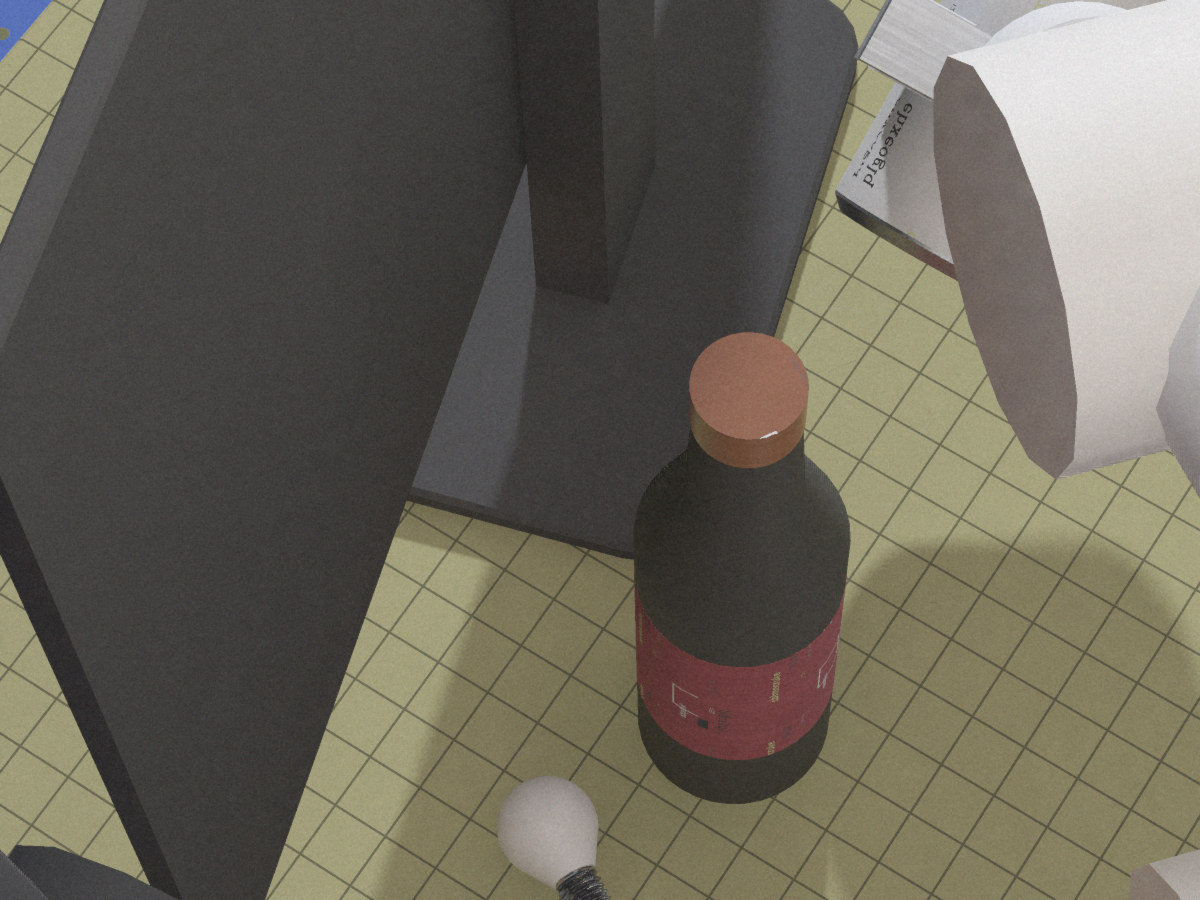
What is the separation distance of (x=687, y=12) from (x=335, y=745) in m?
0.286

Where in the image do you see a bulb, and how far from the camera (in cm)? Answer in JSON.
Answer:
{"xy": [553, 836], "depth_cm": 100.3}

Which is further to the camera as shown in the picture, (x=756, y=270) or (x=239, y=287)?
(x=756, y=270)

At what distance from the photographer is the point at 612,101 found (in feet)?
3.292

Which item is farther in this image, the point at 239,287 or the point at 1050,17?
the point at 1050,17

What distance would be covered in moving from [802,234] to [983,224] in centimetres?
31.5

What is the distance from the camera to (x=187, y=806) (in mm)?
820

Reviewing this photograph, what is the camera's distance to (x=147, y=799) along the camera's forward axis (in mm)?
779

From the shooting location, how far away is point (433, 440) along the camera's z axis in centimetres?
108.0

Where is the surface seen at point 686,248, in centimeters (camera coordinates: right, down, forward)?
(2.9, -6.7, 110.8)

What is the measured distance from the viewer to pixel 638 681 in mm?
1007

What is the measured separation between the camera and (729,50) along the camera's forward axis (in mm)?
1141

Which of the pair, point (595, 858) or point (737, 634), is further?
point (595, 858)

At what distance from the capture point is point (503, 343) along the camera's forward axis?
1.095 m

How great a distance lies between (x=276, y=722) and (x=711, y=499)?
0.132m

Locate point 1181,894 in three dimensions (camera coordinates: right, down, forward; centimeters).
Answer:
(14.6, 11.1, 83.8)

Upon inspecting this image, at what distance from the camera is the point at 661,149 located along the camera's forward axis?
1.125 meters

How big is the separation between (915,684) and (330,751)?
0.605 feet
